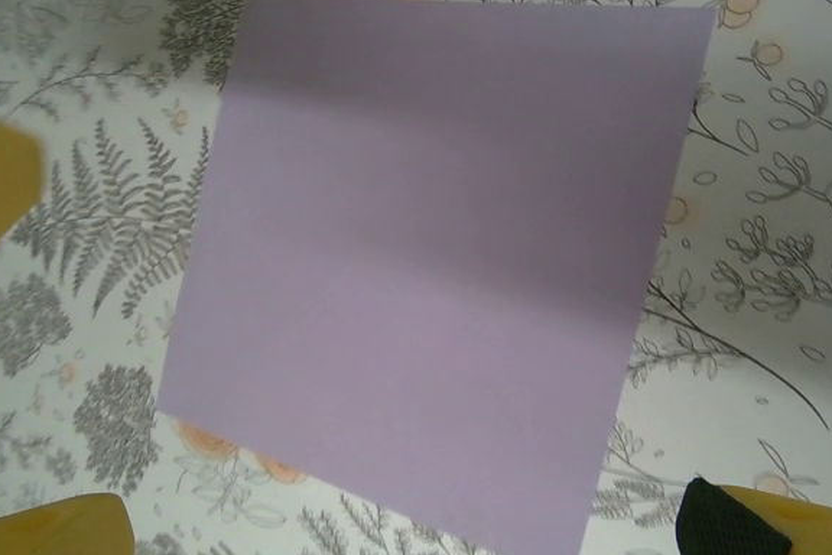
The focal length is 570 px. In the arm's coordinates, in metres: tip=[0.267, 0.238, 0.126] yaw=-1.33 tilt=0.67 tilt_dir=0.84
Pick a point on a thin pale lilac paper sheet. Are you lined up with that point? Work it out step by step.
Thin pale lilac paper sheet: at (425, 236)
Spot straight below the gripper: (538, 432)
Gap right in the image ≈ -0.040 m
Gap up in the image ≈ 0.073 m
Image right, in the arm's axes = (cos(yaw), sin(yaw)) = (cos(-1.33), sin(-1.33)) = (0.238, -0.971)
Image up, in the arm's axes = (-sin(yaw), cos(yaw)) = (0.971, 0.238)
Move = gap right * image right + gap up * image up = -0.040 * (0.238, -0.971) + 0.073 * (0.971, 0.238) = (0.061, 0.056) m
Goal = tip + move = (0.267, 0.238) + (0.061, 0.056) = (0.328, 0.294) m
Length of the move = sqrt(0.061^2 + 0.056^2) = 0.083 m
Lined up (within 0.02 m)? 0.083 >= 0.02, so no
